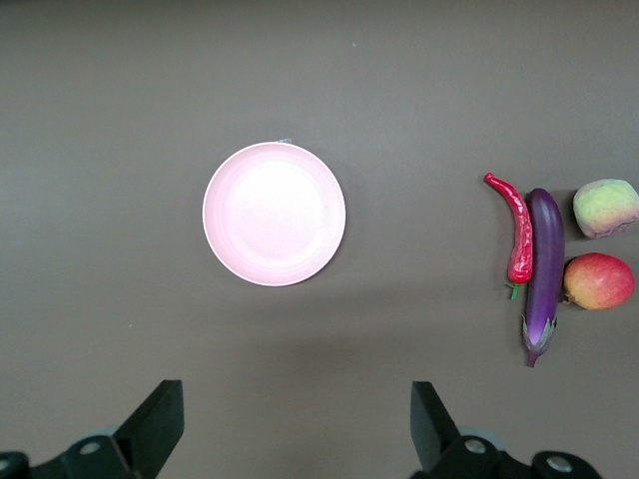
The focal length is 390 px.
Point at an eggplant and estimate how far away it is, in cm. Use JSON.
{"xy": [549, 239], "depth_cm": 50.9}
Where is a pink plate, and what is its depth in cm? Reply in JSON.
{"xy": [274, 210], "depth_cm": 54.7}
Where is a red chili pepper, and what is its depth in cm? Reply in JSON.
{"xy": [520, 268], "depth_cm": 52.3}
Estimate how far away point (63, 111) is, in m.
0.556
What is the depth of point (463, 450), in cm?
10.2
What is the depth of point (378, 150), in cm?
54.3
